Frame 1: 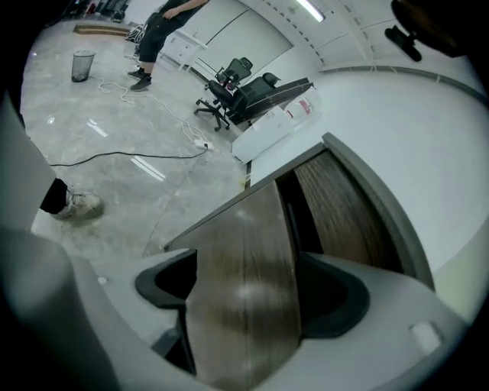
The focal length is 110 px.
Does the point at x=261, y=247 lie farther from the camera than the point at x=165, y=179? No
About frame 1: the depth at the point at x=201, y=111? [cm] 140.0
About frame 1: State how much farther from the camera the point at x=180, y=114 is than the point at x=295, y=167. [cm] 89.6
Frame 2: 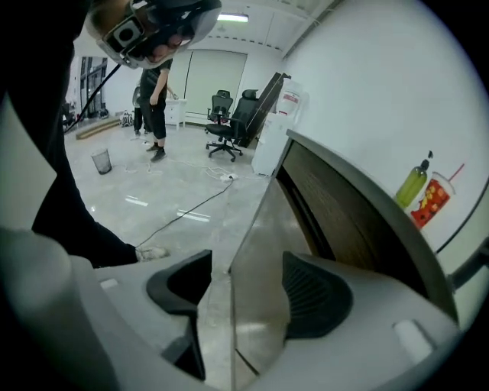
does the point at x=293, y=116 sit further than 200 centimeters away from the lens No
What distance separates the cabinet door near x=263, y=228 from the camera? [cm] 24.7
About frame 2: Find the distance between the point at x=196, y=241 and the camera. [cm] 71.4
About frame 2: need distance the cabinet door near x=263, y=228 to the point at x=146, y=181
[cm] 127.4
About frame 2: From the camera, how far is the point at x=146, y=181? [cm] 95.5
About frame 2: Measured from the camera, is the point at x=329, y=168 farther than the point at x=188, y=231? No
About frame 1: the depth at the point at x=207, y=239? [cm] 17.5
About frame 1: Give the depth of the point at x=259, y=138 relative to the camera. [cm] 134.1
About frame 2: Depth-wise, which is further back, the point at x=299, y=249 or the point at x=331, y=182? point at x=299, y=249
